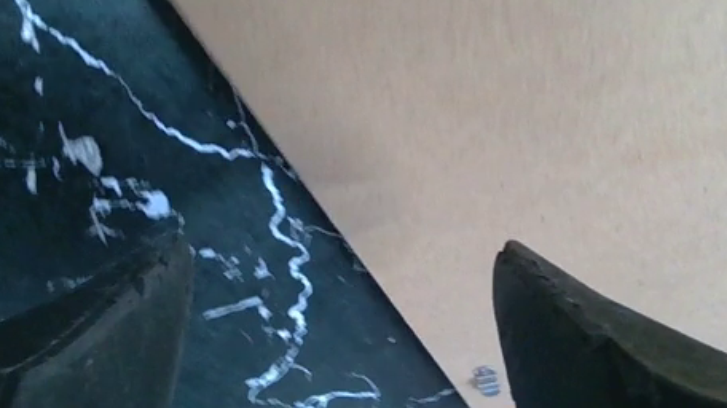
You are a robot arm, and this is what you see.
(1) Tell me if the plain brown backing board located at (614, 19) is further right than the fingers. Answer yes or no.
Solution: yes
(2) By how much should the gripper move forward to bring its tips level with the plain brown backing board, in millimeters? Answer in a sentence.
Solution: Counting only the direction the gripper points, the plain brown backing board is ahead of the jaw tips by 37 mm.
